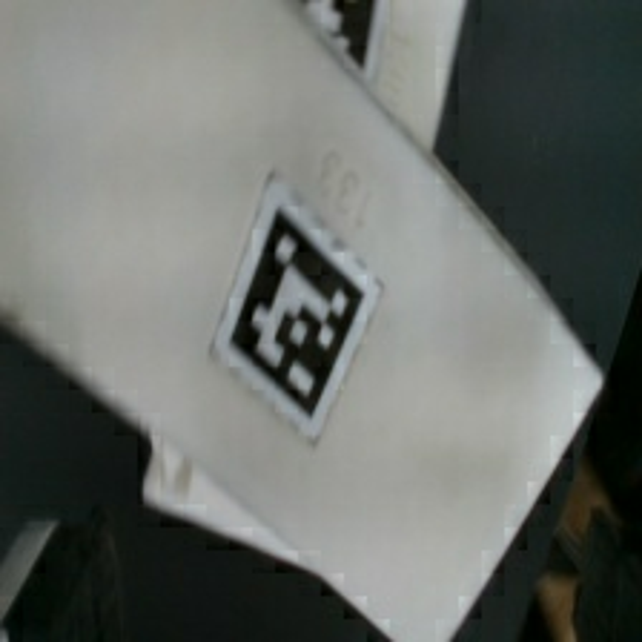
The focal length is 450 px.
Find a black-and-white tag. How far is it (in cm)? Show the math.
Location: (299, 305)
Opposite edges: (236, 285), (361, 335)
Apparent size = √((361 - 236)² + (335 - 285)²) = 135 px
Real size ≈ 2.7 cm
Depth = focal length · real size / apparent size = 450 · 2.7 / 135 = 9.0 cm
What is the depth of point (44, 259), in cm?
8.9
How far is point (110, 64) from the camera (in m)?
0.081
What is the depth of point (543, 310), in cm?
9.7
